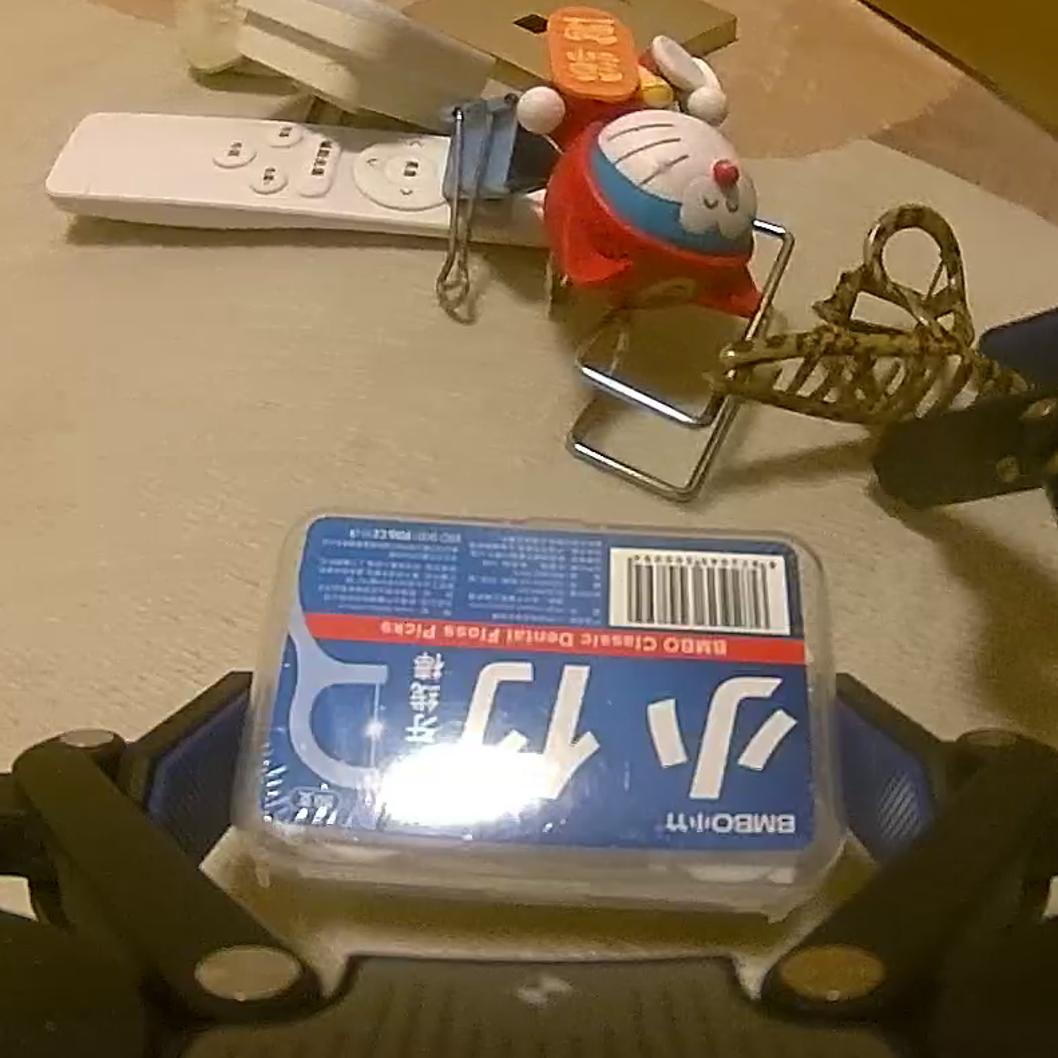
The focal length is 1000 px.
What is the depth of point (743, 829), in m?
0.120
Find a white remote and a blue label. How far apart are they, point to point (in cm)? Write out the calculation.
White remote: pixel (230, 174), depth ≈ 25.4 cm
Blue label: pixel (550, 686), depth ≈ 13.1 cm
Difference across the image ≈ 13.5 cm
Depth difference = 25.4 - 13.1 = 12.3 cm
Distance = √(difference across the image² + depth difference²) = √(13.5² + 12.3²) = 18.3 cm
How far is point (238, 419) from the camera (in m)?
0.222
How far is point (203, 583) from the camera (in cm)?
19.4
